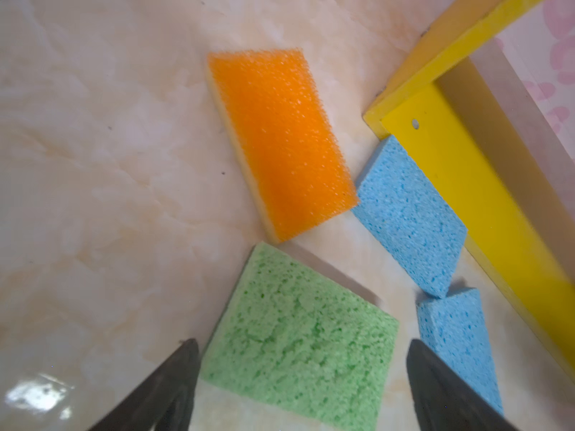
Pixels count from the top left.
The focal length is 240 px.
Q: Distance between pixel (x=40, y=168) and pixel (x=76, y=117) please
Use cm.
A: roughly 2.9 centimeters
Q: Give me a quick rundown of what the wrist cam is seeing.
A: Several sponge-like blocks in orange, green and blue are lying on a pale, glossy, marbled surface. A yellow panel structure stands at the upper right, with something pink-patterned behind it. Two dark gripper fingertips show at the bottom edge.
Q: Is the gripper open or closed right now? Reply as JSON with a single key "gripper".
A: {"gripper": "open"}
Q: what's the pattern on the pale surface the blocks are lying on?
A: Marble-like veining
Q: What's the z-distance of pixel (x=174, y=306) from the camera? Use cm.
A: roughly 13.5 centimeters
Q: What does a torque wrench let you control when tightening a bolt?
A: How much torque is applied
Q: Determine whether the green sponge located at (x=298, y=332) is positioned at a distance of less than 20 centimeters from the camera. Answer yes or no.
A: yes
